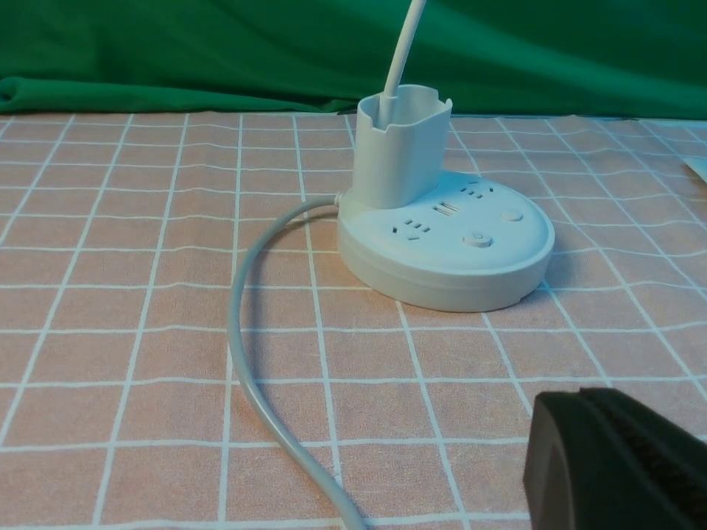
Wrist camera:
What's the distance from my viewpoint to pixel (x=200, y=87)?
approximately 23.9 inches

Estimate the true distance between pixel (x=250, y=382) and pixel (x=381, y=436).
approximately 2.6 inches

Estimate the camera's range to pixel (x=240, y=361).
approximately 12.7 inches

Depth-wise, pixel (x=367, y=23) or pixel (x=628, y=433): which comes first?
pixel (x=628, y=433)

